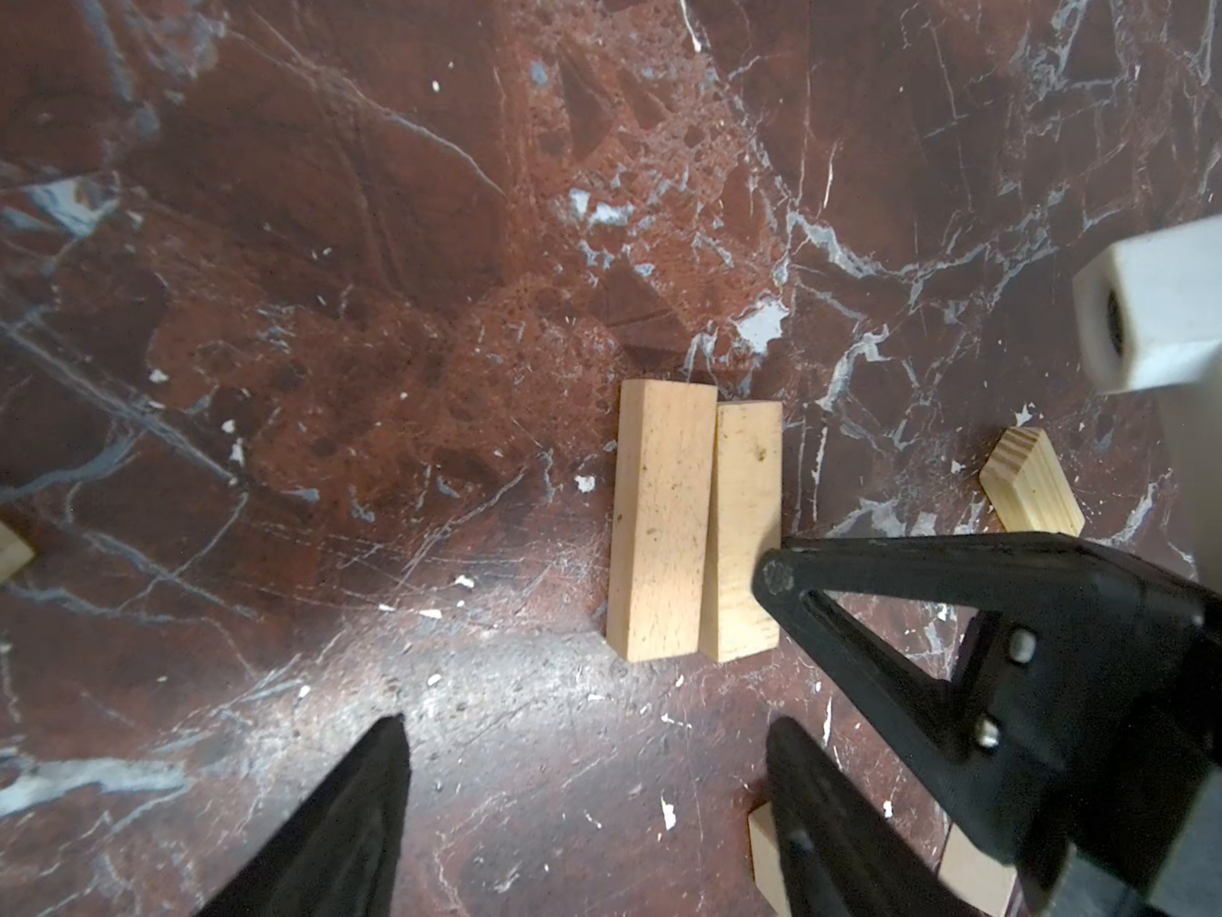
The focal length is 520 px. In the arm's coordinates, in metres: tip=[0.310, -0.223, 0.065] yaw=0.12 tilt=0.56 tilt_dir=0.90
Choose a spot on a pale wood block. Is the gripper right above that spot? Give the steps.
Pale wood block: pixel (1020, 479)
Where the gripper would land: (505, 633)
Offset right in the image ≈ 0.217 m
Offset up in the image ≈ 0.031 m
Image right, in the arm's axes = (cos(yaw), sin(yaw)) = (cos(0.12), sin(0.12)) = (0.993, 0.120)
Image up, in the arm's axes = (-sin(yaw), cos(yaw)) = (-0.120, 0.993)
Move = offset right * image right + offset up * image up = 0.217 * (0.993, 0.120) + 0.031 * (-0.120, 0.993) = (0.212, 0.057) m
Target = tip + move = (0.310, -0.223) + (0.212, 0.057) = (0.522, -0.166) m
Distance to move = sqrt(0.212^2 + 0.057^2) = 0.220 m
Lined up (within 0.02 m)? 0.220 >= 0.02, so no
